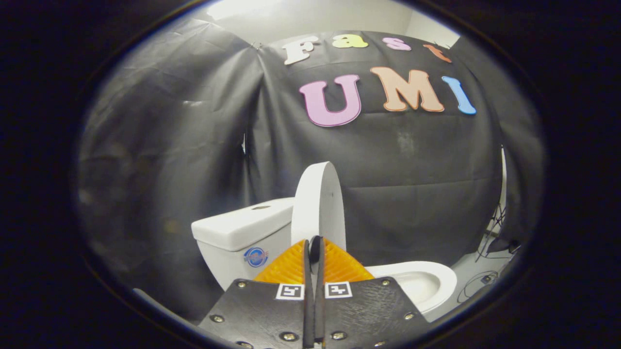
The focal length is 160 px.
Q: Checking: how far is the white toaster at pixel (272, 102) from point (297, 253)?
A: I don't see any white toaster in this image.
